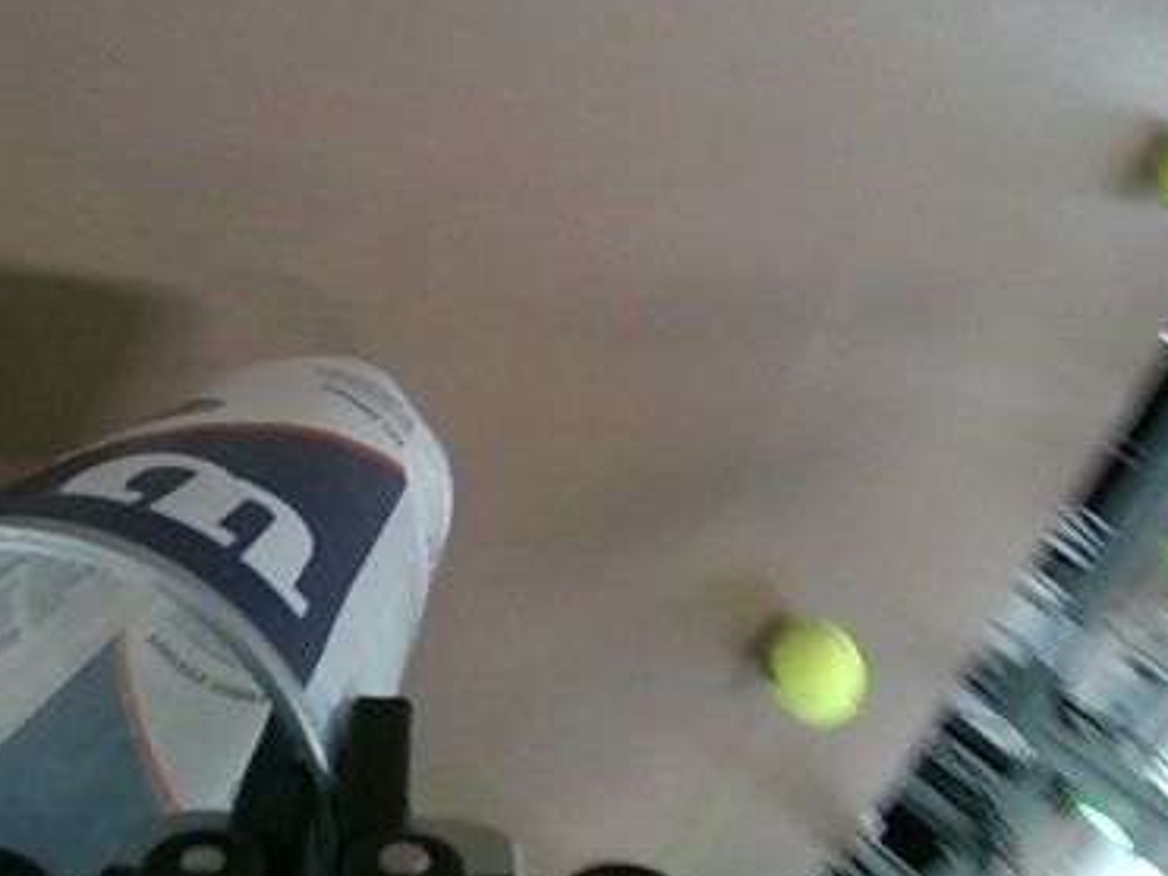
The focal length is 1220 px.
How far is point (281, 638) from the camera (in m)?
0.14
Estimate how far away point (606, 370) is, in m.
0.52
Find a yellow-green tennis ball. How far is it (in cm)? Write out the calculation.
Location: (813, 663)
Endpoints: (815, 622), (815, 726)
Size in the image = 726 - 622 = 104 px
True size ≈ 7.1 cm
Distance from the camera = focal length · true size / size in the image = 1220 · 7.1 / 104 = 83.3 cm
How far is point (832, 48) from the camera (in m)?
0.52
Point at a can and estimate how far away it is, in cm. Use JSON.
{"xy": [42, 672], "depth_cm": 21.3}
